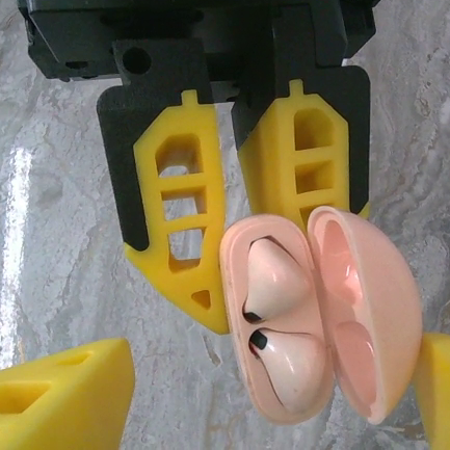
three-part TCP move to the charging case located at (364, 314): right by 0.019 metres / up by 0.016 metres / back by 0.005 metres
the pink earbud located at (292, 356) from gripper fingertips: 0.007 metres
